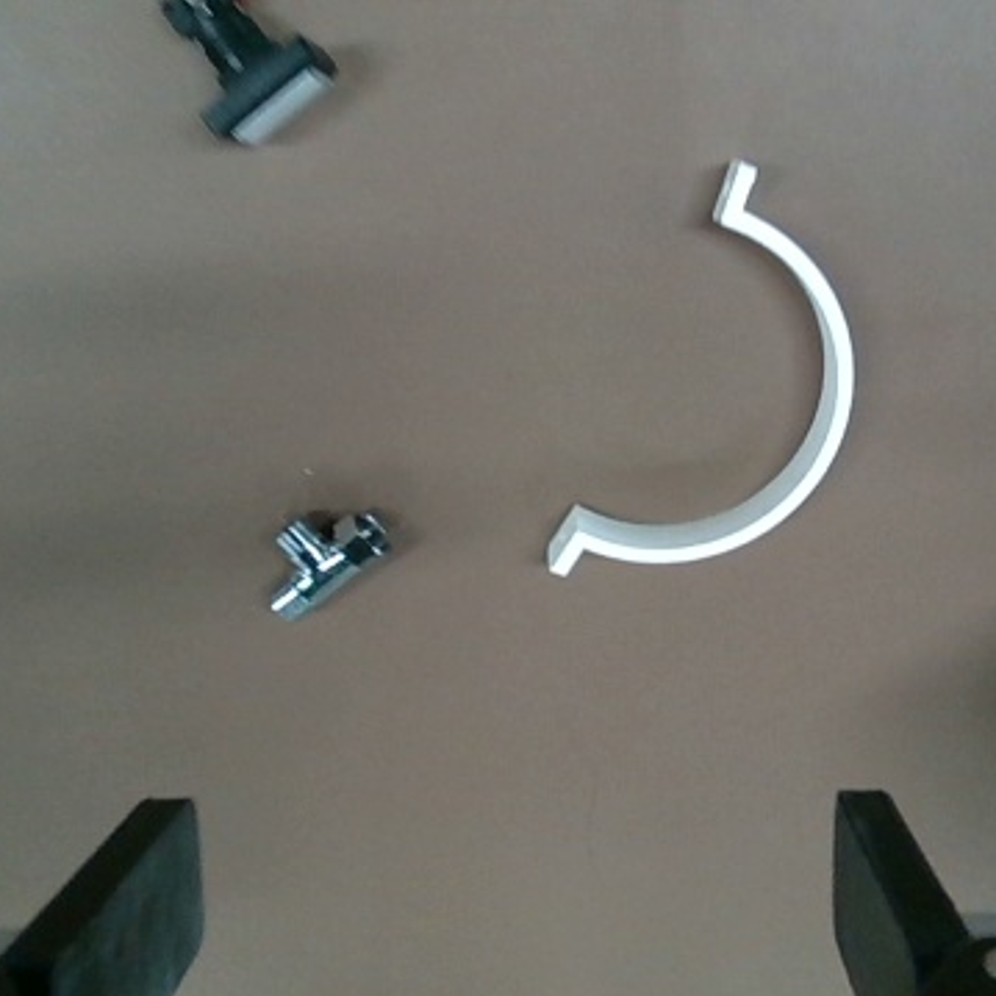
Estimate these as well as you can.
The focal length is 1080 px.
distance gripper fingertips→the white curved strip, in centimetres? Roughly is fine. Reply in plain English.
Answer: approx 31 centimeters
